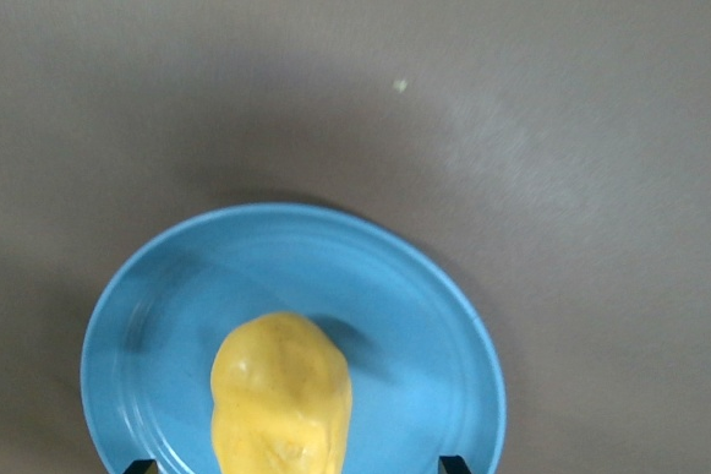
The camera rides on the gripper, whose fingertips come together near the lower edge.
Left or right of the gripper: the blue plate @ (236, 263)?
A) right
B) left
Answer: B
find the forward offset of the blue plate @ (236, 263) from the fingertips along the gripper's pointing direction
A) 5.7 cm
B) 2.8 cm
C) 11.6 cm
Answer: A
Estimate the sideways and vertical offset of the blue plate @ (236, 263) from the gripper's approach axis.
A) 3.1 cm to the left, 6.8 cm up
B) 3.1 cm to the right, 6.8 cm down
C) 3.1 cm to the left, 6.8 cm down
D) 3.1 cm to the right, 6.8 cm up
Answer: A
